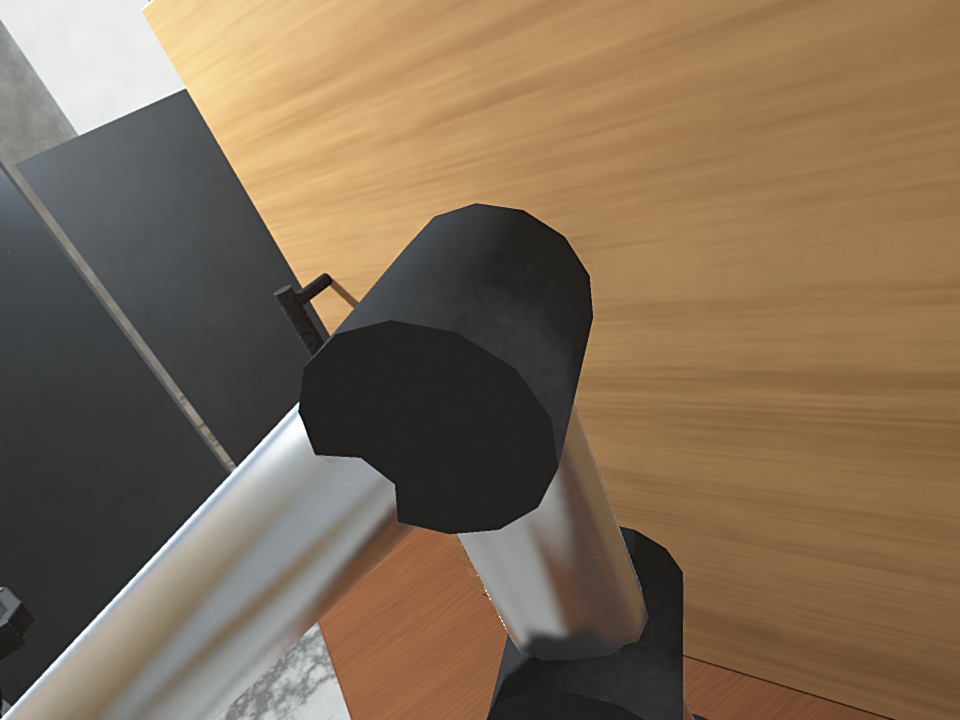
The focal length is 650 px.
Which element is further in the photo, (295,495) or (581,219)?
(581,219)

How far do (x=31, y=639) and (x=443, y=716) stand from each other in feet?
4.342

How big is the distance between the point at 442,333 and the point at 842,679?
330mm

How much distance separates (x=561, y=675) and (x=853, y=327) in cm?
15.9

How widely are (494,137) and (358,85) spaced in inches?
2.76

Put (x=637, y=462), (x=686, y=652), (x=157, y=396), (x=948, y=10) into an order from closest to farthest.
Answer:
(x=948, y=10) → (x=637, y=462) → (x=686, y=652) → (x=157, y=396)

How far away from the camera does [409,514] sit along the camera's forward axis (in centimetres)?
19.2

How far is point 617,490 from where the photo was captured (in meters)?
0.354

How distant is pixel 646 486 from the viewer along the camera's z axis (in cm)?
33.9

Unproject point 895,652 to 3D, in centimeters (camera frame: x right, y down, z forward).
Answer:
(19.9, 14.0, 31.2)

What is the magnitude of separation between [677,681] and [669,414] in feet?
0.366

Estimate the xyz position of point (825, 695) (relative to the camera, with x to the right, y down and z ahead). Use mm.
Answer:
(192, 187, 362)

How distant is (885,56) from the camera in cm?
17.8

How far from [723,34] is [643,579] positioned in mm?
199

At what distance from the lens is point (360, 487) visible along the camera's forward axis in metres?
0.186

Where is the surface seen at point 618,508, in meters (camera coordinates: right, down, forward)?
(0.077, 0.083, 0.363)

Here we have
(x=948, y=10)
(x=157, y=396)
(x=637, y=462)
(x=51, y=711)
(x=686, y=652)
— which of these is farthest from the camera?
(x=157, y=396)

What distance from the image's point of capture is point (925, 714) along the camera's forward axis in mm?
326

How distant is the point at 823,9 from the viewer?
17.9cm

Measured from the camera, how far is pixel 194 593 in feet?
0.652

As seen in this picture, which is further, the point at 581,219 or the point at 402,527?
the point at 581,219

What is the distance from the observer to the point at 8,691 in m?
1.363
